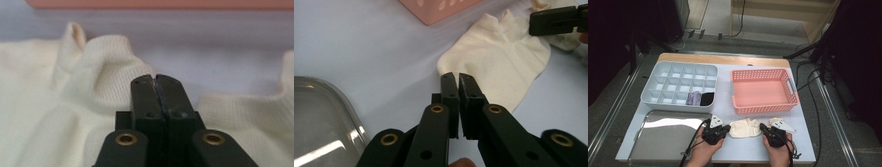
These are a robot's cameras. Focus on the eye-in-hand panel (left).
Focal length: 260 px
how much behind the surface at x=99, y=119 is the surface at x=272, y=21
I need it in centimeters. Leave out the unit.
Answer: 3
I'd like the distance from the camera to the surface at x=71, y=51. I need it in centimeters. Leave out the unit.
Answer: 12
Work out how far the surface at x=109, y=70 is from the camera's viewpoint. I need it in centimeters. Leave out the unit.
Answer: 11
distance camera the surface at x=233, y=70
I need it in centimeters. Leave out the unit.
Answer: 12
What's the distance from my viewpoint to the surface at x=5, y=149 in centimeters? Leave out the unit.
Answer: 10
